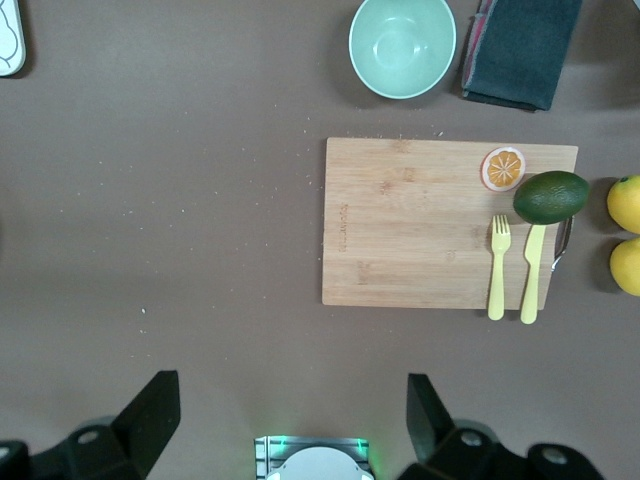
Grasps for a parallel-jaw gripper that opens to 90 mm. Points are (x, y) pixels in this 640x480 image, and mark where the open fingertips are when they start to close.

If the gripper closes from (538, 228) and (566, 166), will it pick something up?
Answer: Yes

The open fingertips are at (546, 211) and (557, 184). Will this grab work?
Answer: No

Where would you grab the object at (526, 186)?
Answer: [[529, 229], [563, 163]]

